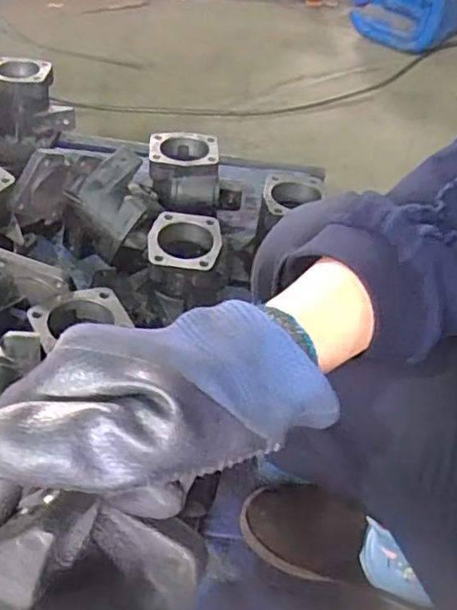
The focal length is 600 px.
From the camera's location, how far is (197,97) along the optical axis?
1.524 metres

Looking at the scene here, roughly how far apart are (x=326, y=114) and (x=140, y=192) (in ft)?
2.521

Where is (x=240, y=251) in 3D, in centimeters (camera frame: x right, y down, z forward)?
(1.5, -7.9, 89.6)

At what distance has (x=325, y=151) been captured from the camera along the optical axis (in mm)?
1386

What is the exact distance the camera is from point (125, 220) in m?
0.831

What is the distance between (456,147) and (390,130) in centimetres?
118.2

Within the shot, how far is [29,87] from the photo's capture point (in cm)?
99.4

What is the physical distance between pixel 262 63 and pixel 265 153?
0.399m

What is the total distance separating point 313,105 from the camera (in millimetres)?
1518

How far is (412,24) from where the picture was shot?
1.671 m

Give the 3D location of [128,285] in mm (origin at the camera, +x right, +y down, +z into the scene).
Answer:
(-147, -29, 864)

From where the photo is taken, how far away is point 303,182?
2.854ft

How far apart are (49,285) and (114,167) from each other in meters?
0.254

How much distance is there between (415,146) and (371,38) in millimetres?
509

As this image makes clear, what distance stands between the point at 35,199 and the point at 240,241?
0.318m

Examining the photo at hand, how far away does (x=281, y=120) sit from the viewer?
1.456 metres

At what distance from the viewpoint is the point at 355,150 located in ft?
4.579

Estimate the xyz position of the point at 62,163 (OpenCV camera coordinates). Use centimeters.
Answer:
(-22.4, -19.1, 79.3)
